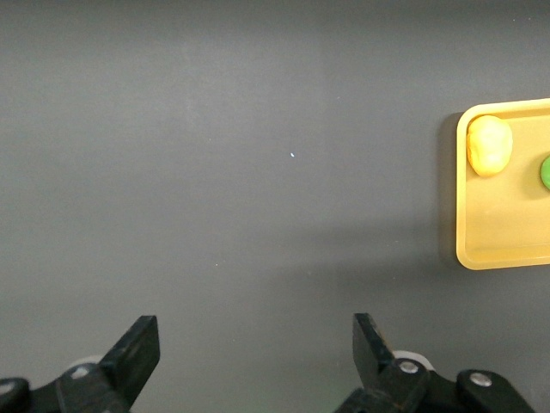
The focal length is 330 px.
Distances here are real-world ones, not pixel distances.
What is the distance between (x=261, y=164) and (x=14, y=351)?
566 millimetres

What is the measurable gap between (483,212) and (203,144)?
1.559ft

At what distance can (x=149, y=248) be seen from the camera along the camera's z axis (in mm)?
569

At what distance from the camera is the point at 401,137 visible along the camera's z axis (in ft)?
1.756

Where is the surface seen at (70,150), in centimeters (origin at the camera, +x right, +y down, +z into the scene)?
(-33.9, -9.8, 54.1)

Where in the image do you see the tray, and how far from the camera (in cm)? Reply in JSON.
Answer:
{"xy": [481, 233], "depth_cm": 55.6}

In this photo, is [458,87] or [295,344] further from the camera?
[295,344]

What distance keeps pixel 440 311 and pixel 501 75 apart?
0.401 m

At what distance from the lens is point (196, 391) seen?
24.23 inches

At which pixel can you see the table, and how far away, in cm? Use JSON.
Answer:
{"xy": [256, 345], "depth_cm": 59.9}

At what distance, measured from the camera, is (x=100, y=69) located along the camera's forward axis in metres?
0.519

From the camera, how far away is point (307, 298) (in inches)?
22.98

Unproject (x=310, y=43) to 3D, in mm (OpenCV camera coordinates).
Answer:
(51, -258, 512)

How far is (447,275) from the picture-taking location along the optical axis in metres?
0.575

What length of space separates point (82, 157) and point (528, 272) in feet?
2.560

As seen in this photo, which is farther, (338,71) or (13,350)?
(13,350)

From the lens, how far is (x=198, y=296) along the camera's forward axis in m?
0.584

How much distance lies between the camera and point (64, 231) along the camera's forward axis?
565mm
